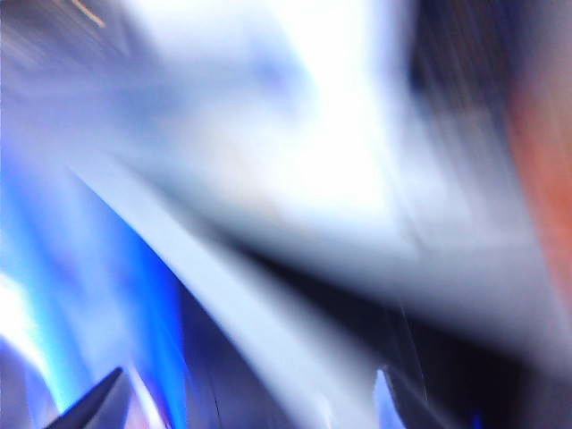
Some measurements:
From where this photo was taken, how far away is the spot at pixel 105,392? [centimeters] 8.5
